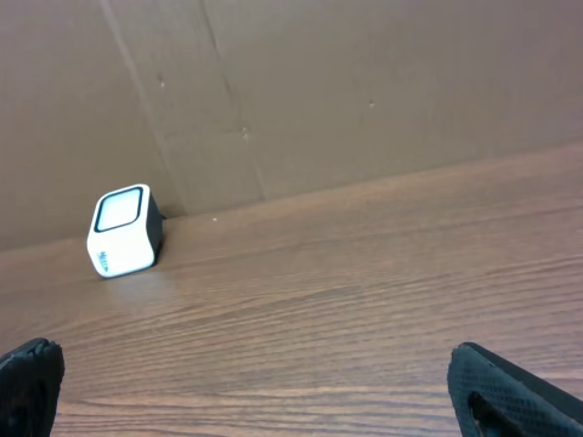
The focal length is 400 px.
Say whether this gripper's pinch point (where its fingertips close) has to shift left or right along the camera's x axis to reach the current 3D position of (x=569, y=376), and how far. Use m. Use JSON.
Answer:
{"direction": "right", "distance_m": 0.189}

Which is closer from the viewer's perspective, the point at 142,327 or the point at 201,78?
the point at 142,327

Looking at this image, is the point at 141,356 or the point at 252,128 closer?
the point at 141,356

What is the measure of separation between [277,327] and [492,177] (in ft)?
1.164

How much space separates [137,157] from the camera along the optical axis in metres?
0.656

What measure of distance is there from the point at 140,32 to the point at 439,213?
48.4 centimetres

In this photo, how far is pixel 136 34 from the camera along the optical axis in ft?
1.830

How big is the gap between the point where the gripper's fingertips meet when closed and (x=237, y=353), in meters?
0.284

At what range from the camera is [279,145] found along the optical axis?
618 mm

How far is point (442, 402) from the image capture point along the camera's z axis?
0.902 ft

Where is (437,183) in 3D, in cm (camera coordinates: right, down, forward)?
(20.2, -4.8, 56.2)

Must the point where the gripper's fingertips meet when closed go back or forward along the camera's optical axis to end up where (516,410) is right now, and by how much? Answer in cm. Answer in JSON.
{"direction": "back", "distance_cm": 2.1}

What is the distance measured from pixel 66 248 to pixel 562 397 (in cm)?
78.9

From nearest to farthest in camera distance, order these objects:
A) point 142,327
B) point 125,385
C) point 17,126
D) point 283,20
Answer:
1. point 125,385
2. point 142,327
3. point 283,20
4. point 17,126

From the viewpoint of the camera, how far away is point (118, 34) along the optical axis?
56.0 centimetres

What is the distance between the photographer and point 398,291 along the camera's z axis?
0.383 metres

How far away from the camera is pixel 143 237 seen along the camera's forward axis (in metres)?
0.534

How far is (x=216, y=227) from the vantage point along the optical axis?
2.029 feet

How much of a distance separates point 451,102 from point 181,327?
18.22 inches

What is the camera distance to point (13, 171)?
70.1 cm

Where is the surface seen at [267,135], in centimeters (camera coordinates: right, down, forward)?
(-3.8, -12.9, 61.3)

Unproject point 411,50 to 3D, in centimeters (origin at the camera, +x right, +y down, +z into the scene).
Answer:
(15.9, -22.5, 53.6)

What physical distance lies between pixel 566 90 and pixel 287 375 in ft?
1.699

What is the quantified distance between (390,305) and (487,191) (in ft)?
0.777

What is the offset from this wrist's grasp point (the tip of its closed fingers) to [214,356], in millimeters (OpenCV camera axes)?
(-65, 95, 269)

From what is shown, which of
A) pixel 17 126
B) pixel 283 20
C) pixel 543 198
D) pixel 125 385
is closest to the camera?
pixel 125 385

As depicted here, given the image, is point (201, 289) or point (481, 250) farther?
point (201, 289)
